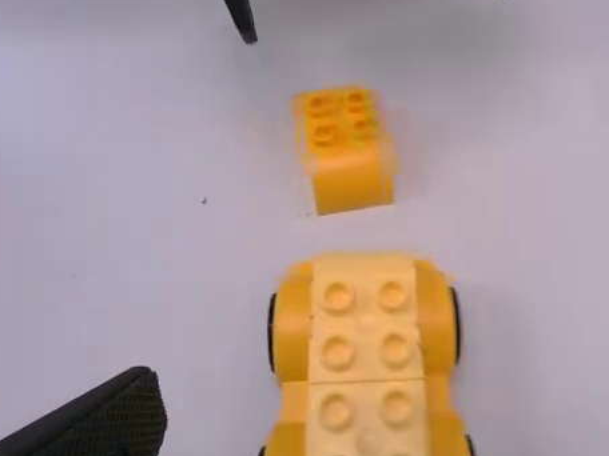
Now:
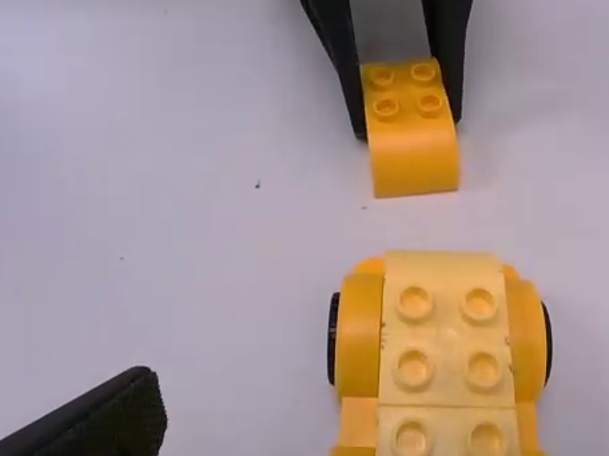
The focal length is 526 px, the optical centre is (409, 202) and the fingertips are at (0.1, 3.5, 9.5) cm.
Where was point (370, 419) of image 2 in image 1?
[304, 397]
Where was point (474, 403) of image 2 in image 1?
[388, 376]
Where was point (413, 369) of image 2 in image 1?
[337, 352]
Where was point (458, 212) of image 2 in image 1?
[391, 221]
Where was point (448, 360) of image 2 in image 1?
[366, 343]
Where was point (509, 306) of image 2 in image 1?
[419, 294]
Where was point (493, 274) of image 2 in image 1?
[406, 268]
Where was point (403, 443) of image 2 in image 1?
[328, 413]
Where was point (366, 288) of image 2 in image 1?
[299, 288]
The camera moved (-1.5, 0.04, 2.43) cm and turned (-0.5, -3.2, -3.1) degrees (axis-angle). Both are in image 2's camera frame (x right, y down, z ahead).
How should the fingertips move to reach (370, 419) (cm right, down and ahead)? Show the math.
Match in image 1: (304, 397)
Lens distortion: small
With the camera's turn undone = (304, 397) rotated by (0.5, 3.2, 3.1) degrees = (324, 385)
Disparity in x = 324 − 370 = -46 px
Pixels from centre = 324 − 409 = -85 px
Depth = (focal length × move right − pixels from centre × move ahead) / disparity = (526 × (-1.5) − (-85) × 2.43) / (-46) = (-789 − (-206.55)) / (-46) = -582.45 / (-46) = 12.7 cm
Right of the camera = (x − centre x) × depth / focal length = (370 − 409) × 12.7 / 526 = -0.9 cm
Down from the camera = (y − centre y) × depth / focal length = (419 − 202) × 12.7 / 526 = 5.2 cm
Offset = (right, down, depth) − fingertips = (-0.9, 5.2, 12.7) − (0.1, 3.5, 9.5) = (-1.0, 1.7, 3.2) cm
Between the fingers? no
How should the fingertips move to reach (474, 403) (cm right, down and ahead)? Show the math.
Match in image 1: (388, 376)
Lens distortion: small
With the camera's turn undone = (388, 376) rotated by (0.5, 3.2, 3.1) degrees = (408, 370)
Disparity in x = 408 − 474 = -66 px
Pixels from centre = 408 − 409 = -1 px
Depth = (focal length × move right − pixels from centre × move ahead) / disparity = (526 × (-1.5) − (-1) × 2.43) / (-66) = (-789 − (-2.43)) / (-66) = -786.57 / (-66) = 11.9 cm
Right of the camera = (x − centre x) × depth / focal length = (474 − 409) × 11.9 / 526 = 1.5 cm
Down from the camera = (y − centre y) × depth / focal length = (403 − 202) × 11.9 / 526 = 4.5 cm
Offset = (right, down, depth) − fingertips = (1.5, 4.5, 11.9) − (0.1, 3.5, 9.5) = (1.4, 1.0, 2.4) cm
Between the fingers? no
